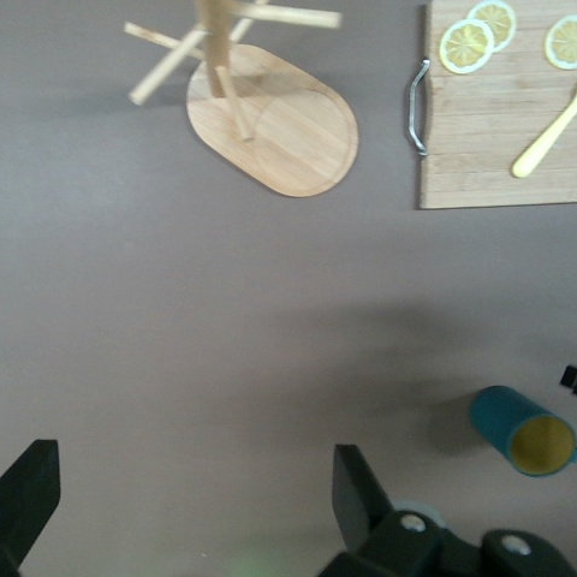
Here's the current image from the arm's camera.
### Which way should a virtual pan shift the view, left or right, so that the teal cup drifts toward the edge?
Left

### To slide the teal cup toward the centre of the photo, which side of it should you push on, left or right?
Right

